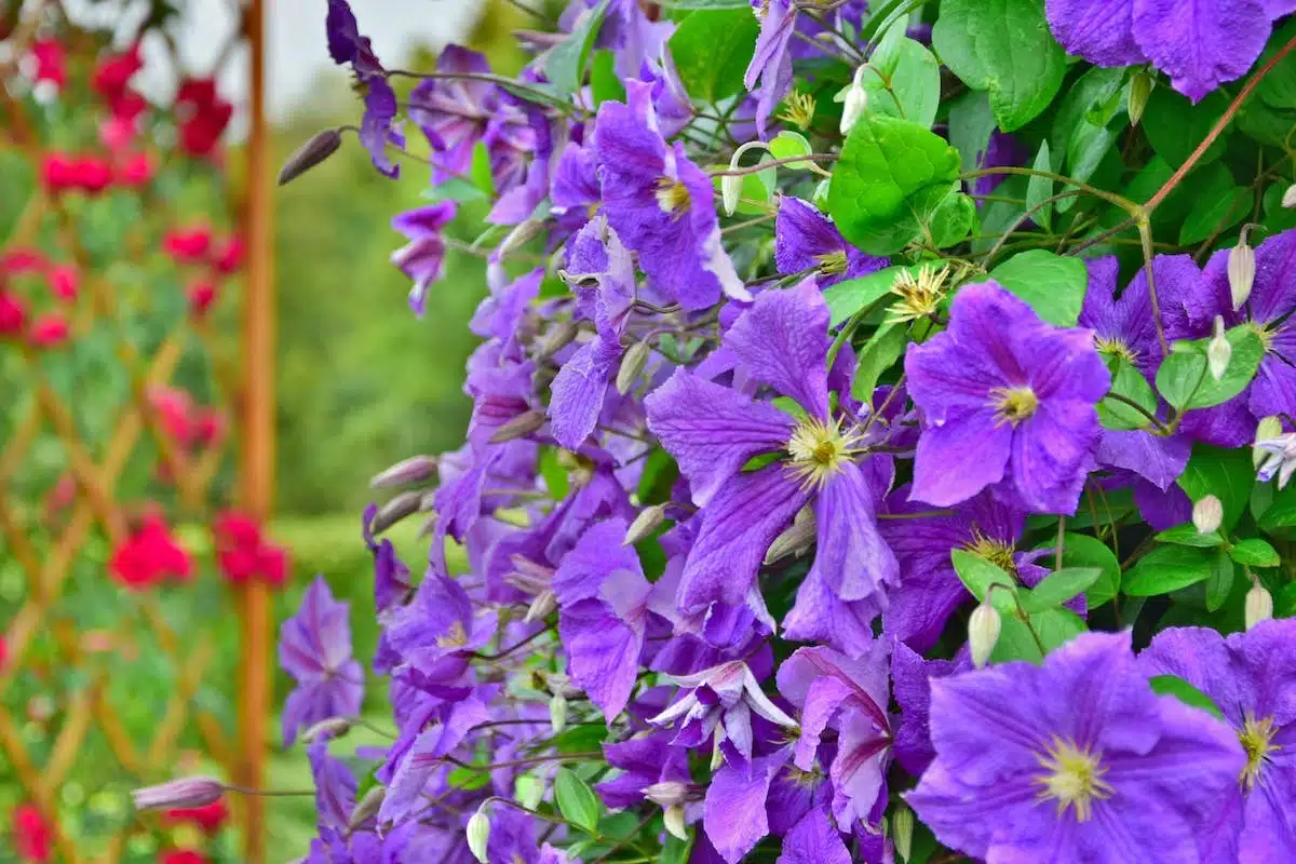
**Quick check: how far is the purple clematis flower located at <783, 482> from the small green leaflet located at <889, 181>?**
4.3 inches

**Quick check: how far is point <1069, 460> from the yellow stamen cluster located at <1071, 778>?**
3.8 inches

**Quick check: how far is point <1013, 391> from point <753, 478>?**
4.0 inches

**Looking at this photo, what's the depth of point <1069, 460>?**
23.8 inches

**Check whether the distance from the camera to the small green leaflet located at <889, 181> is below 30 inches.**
yes

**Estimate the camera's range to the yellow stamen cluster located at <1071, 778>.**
23.6 inches

